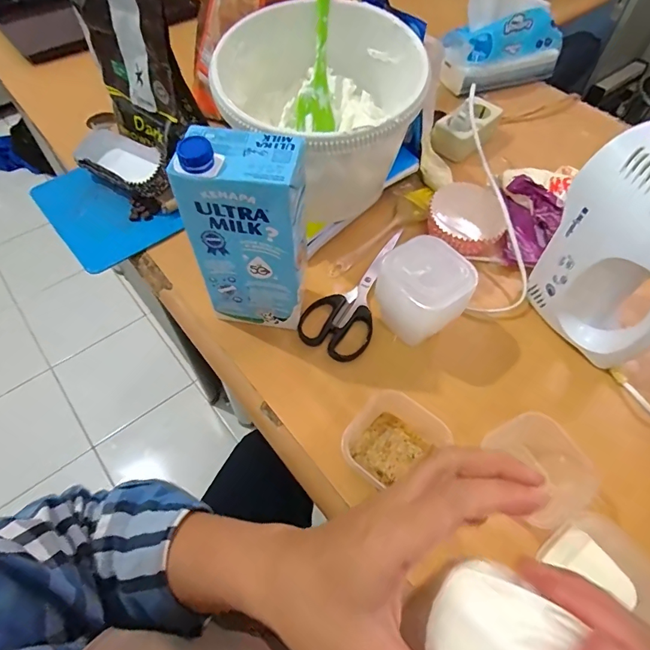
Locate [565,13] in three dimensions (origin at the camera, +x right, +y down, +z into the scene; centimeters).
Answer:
(54.6, -70.7, 96.0)

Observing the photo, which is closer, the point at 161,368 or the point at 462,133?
the point at 462,133

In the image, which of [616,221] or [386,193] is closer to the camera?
[616,221]

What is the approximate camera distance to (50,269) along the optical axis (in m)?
1.359

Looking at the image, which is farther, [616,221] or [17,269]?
[17,269]

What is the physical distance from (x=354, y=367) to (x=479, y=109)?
459 mm

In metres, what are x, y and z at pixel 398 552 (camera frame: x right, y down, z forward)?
(0.032, 0.099, 0.189)

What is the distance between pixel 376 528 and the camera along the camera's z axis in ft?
0.658

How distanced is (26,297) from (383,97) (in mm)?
1345

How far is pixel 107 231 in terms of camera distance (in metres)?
0.664

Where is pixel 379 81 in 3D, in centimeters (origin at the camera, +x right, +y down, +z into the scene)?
(6.3, -28.0, 48.5)

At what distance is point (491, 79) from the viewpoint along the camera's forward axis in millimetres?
707

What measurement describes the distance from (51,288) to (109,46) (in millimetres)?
1089

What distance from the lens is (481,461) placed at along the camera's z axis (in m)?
0.213

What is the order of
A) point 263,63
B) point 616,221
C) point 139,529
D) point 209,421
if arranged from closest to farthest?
point 139,529
point 616,221
point 263,63
point 209,421

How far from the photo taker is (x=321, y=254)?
515 mm

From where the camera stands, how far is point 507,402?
1.407ft

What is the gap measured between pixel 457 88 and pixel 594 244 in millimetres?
457

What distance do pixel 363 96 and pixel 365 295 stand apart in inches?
8.63

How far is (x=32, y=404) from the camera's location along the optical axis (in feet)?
4.025

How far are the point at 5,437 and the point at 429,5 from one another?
163.9cm

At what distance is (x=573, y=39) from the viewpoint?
154.4cm

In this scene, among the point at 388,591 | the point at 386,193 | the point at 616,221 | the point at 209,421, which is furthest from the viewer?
the point at 209,421
